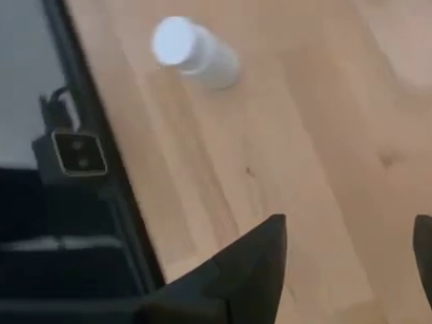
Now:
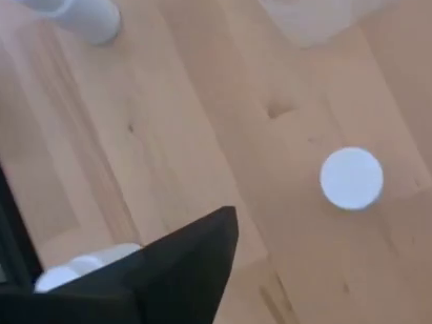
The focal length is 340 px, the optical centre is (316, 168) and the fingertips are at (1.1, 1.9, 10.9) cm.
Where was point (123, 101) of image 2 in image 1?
[241, 144]
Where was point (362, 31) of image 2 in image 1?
out of view
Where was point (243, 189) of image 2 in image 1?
[353, 236]
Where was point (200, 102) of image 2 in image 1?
[314, 149]
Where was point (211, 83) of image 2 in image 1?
[326, 131]
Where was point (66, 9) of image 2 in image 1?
[204, 68]
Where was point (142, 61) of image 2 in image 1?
[260, 108]
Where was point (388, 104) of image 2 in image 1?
out of view
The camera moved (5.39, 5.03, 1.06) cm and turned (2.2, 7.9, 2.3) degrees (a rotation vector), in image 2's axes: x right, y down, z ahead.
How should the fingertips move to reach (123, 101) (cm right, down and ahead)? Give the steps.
In image 1: (241, 144)
Lens distortion: small
Corrected for the turn = (241, 144) rotated by (-2.2, -7.9, -2.3) degrees = (189, 160)
Disparity in x = 189 − 123 = 66 px
Pixels from centre = 189 − 316 = -127 px
Depth = (focal length × move right − pixels from centre × move ahead) / disparity = (340 × 5.39 − (-127) × 1.06) / 66 = (1832.6 − (-134.62)) / 66 = 1967.22 / 66 = 29.8 cm
Right of the camera = (x − centre x) × depth / focal length = (123 − 316) × 29.8 / 340 = -16.9 cm
Down from the camera = (y − centre y) × depth / focal length = (101 − 168) × 29.8 / 340 = -5.9 cm
From the fingertips = (right, down, depth) − fingertips = (-16.9, -5.9, 29.8) − (1.1, 1.9, 10.9) = (-18.0, -7.8, 18.9) cm
Would the fingertips close on that exact spot? no
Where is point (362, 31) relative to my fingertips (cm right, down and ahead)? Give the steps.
In image 1: out of view, so can't triangulate
Depth by eye ≈ 27.0 cm
Right of the camera = (x − centre x) × depth / focal length = (362 − 316) × 27.0 / 340 = 3.7 cm
Down from the camera = (y − centre y) × depth / focal length = (31 − 168) × 27.0 / 340 = -10.9 cm
From the fingertips = (right, down, depth) − fingertips = (3.7, -10.9, 27.0) − (1.1, 1.9, 10.9) = (2.6, -12.8, 16.1) cm
Would the fingertips close on that exact spot? no
